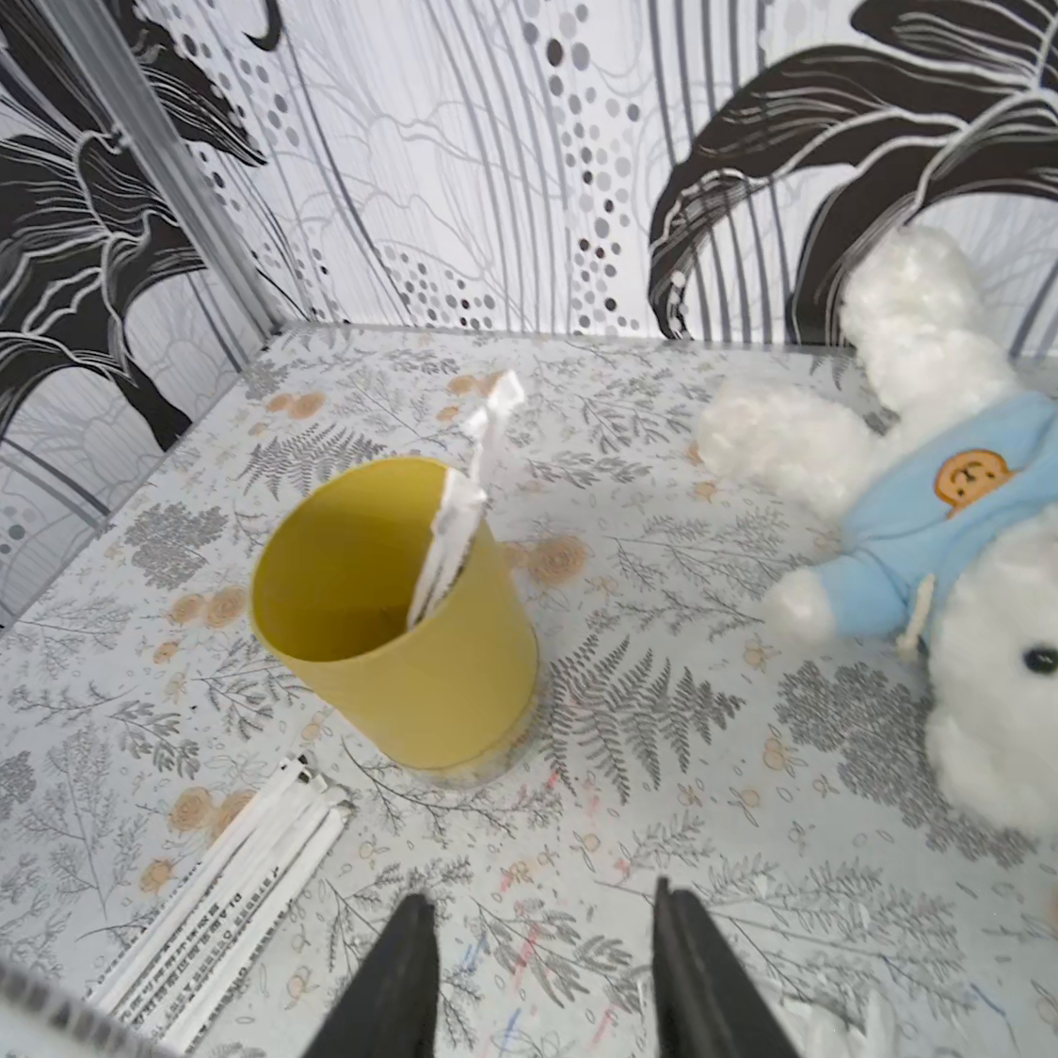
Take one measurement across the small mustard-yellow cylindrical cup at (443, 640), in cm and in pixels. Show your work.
True size ~ 16.3 cm
Opposite edges: (301, 505), (530, 723)
Apparent size = sqrt((530 - 301)**2 + (723 - 505)**2) = 316 px
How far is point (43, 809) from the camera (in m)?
0.449
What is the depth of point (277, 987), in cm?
34.2
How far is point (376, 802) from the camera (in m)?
0.390
